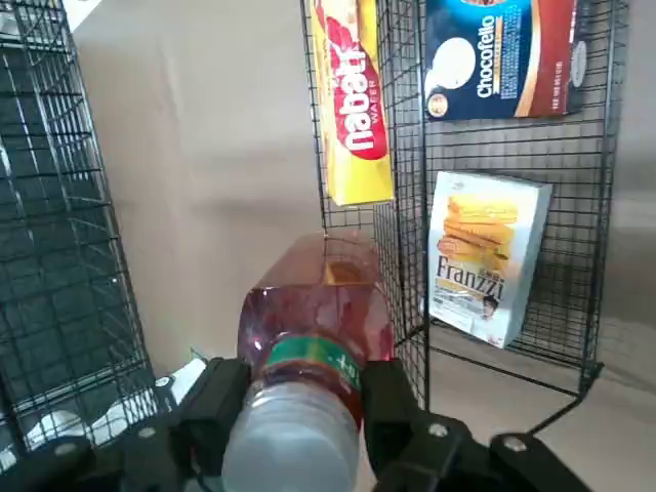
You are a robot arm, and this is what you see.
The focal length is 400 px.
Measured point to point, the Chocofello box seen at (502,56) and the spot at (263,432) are 33.0 centimeters apart.
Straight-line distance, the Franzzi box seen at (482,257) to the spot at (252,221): 47.4 centimeters.
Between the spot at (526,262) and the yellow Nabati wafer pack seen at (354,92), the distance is 22.9 centimeters.
